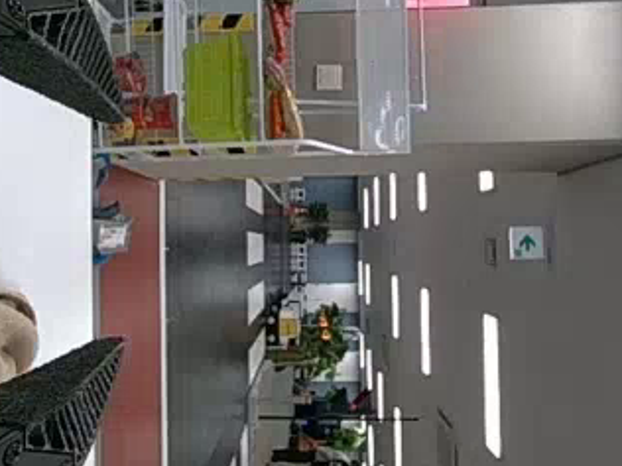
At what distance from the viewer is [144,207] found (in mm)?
2732

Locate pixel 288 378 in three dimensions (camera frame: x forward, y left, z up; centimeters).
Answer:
(912.1, 49.6, -311.9)

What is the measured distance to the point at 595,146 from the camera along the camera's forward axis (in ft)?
6.96

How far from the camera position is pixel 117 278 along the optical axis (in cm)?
234.7

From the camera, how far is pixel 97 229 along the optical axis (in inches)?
74.42

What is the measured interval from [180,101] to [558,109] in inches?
68.11

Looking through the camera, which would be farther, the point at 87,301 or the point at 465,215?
the point at 465,215

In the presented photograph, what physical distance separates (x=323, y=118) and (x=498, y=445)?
3441mm

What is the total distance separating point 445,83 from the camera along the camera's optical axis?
6.780 feet

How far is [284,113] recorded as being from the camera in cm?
142.4

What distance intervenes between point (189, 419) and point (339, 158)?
8.652ft

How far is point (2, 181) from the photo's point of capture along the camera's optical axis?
0.38 metres

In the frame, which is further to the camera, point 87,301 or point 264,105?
point 264,105

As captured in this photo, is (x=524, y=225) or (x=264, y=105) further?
(x=524, y=225)

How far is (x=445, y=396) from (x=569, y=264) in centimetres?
326.9

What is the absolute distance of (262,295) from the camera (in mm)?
8179

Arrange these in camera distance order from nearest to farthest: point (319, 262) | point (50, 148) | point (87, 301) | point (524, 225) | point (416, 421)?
point (50, 148) → point (87, 301) → point (524, 225) → point (416, 421) → point (319, 262)

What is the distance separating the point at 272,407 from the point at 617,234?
6488mm

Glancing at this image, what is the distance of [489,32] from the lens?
2074mm

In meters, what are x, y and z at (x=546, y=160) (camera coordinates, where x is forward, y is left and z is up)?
(2.432, -1.317, 0.410)

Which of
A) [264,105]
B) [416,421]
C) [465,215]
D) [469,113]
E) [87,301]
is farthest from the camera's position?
[416,421]

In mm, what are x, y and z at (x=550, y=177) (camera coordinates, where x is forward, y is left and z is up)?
(2971, -1635, 379)

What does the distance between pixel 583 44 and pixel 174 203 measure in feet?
9.18
